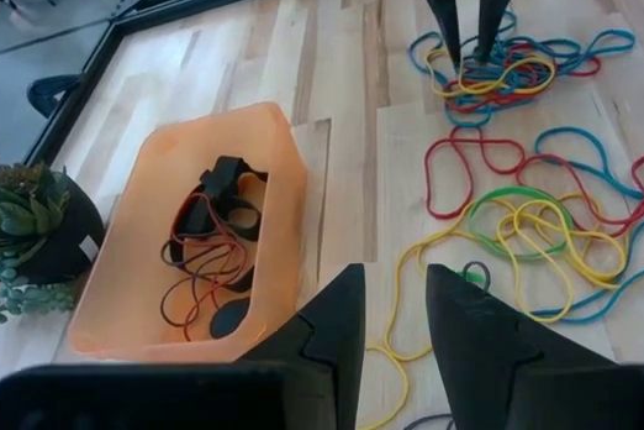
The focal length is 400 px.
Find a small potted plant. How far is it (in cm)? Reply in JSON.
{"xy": [31, 219], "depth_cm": 29.5}
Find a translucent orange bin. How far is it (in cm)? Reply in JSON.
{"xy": [119, 330], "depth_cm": 27.3}
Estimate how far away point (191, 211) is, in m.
0.337
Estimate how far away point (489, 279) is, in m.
0.253
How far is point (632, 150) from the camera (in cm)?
27.3
